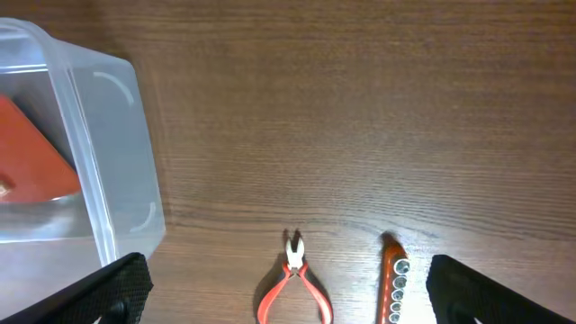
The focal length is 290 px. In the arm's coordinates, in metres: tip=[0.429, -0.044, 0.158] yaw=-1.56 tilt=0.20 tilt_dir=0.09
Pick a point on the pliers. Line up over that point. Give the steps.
Pliers: at (297, 265)
Where the gripper would land: (289, 157)
Offset right in the image ≈ 0.008 m
Offset up in the image ≈ -0.103 m
Image right, in the arm's axes = (cos(yaw), sin(yaw)) = (cos(-1.56), sin(-1.56)) = (0.011, -1.000)
Image up, in the arm's axes = (-sin(yaw), cos(yaw)) = (1.000, 0.011)
Move = offset right × image right + offset up × image up = 0.008 × (0.011, -1.000) + (-0.103) × (1.000, 0.011) = (-0.103, -0.009) m
New position = tip + move = (0.429, -0.044) + (-0.103, -0.009) = (0.326, -0.053) m
Distance to move = √((-0.103)² + (-0.009)²) = 0.103 m
Lined up to begin with (within 0.02 m)? 0.103 ≥ 0.02, so no
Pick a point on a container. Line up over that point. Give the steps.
Container: at (68, 85)
Where the gripper would land: (289, 157)
Offset right in the image ≈ -0.115 m
Offset up in the image ≈ 0.059 m
Image right, in the arm's axes = (cos(yaw), sin(yaw)) = (cos(-1.56), sin(-1.56)) = (0.011, -1.000)
Image up, in the arm's axes = (-sin(yaw), cos(yaw)) = (1.000, 0.011)
Move = offset right × image right + offset up × image up = -0.115 × (0.011, -1.000) + 0.059 × (1.000, 0.011) = (0.058, 0.116) m
New position = tip + move = (0.429, -0.044) + (0.058, 0.116) = (0.487, 0.072) m
Distance to move = √(0.058² + 0.116²) = 0.130 m
Lined up to begin with (within 0.02 m)? 0.130 ≥ 0.02, so no
